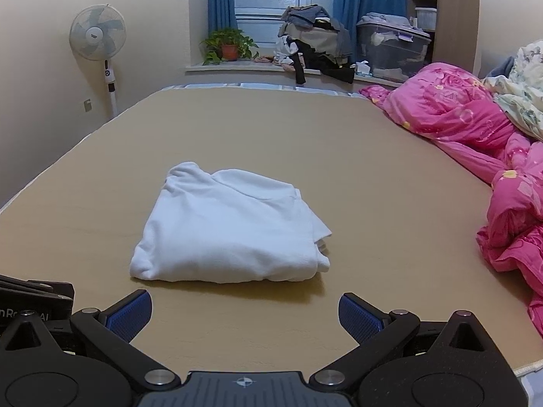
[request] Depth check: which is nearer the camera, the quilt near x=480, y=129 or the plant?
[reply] the quilt
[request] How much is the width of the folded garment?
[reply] about 27.9 centimetres
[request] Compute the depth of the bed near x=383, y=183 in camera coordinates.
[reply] about 66.6 centimetres
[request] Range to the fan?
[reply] about 152.0 centimetres
